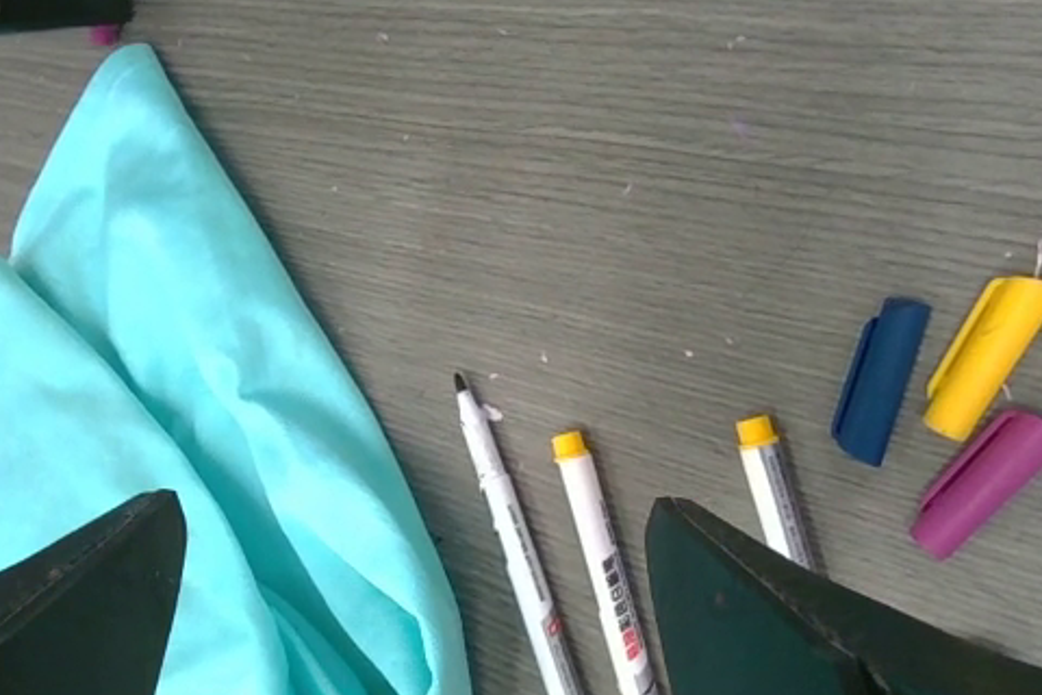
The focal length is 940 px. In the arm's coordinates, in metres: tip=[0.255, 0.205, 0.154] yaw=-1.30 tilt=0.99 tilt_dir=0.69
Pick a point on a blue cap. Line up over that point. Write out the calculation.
Blue cap: pixel (875, 381)
Spot straight below the gripper: (678, 465)
Error right in the image ≈ 0.053 m
Error up in the image ≈ 0.024 m
Image right, in the arm's axes = (cos(yaw), sin(yaw)) = (cos(-1.30), sin(-1.30)) = (0.267, -0.964)
Image up, in the arm's axes = (-sin(yaw), cos(yaw)) = (0.964, 0.267)
Move = error right * image right + error up * image up = 0.053 * (0.267, -0.964) + 0.024 * (0.964, 0.267) = (0.037, -0.045) m
Goal = tip + move = (0.255, 0.205) + (0.037, -0.045) = (0.292, 0.160) m
Distance to move = sqrt(0.037^2 + (-0.045)^2) = 0.058 m
Lined up already (within 0.02 m)? 0.058 >= 0.02, so no
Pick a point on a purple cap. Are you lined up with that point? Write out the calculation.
Purple cap: pixel (997, 463)
Spot straight below the gripper: (678, 465)
Error right in the image ≈ 0.080 m
Error up in the image ≈ 0.004 m
Image right, in the arm's axes = (cos(yaw), sin(yaw)) = (cos(-1.30), sin(-1.30)) = (0.267, -0.964)
Image up, in the arm's axes = (-sin(yaw), cos(yaw)) = (0.964, 0.267)
Move = error right * image right + error up * image up = 0.080 * (0.267, -0.964) + 0.004 * (0.964, 0.267) = (0.025, -0.076) m
Goal = tip + move = (0.255, 0.205) + (0.025, -0.076) = (0.280, 0.129) m
Distance to move = sqrt(0.025^2 + (-0.076)^2) = 0.080 m
Lined up (within 0.02 m)? 0.080 >= 0.02, so no
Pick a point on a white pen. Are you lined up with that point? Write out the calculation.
White pen: pixel (543, 630)
Spot straight below the gripper: (678, 465)
Error right in the image ≈ -0.039 m
Error up in the image ≈ -0.051 m
Image right, in the arm's axes = (cos(yaw), sin(yaw)) = (cos(-1.30), sin(-1.30)) = (0.267, -0.964)
Image up, in the arm's axes = (-sin(yaw), cos(yaw)) = (0.964, 0.267)
Move = error right * image right + error up * image up = -0.039 * (0.267, -0.964) + (-0.051) * (0.964, 0.267) = (-0.060, 0.024) m
Goal = tip + move = (0.255, 0.205) + (-0.060, 0.024) = (0.195, 0.229) m
Distance to move = sqrt((-0.060)^2 + 0.024^2) = 0.065 m
Lined up (within 0.02 m)? 0.065 >= 0.02, so no
